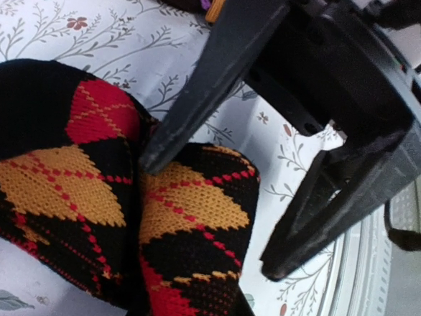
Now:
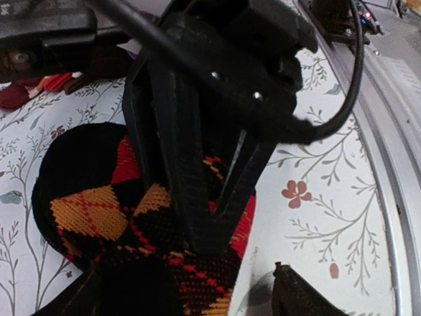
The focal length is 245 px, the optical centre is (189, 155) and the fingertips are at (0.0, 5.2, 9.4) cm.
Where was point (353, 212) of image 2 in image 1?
[312, 268]
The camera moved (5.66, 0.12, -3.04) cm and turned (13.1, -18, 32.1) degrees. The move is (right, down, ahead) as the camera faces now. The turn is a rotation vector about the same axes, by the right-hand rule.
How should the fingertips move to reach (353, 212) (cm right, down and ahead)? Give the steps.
In image 1: (312, 268)
Lens distortion: too large to triangulate
Estimated depth ≈ 11.7 cm
Right of the camera ≈ 9.5 cm
Down from the camera ≈ 3.3 cm
Offset = (right, down, depth) − fingertips = (9.5, 3.3, 11.7) − (0.0, 5.2, 9.4) = (9.5, -1.9, 2.3) cm
Between the fingers? no
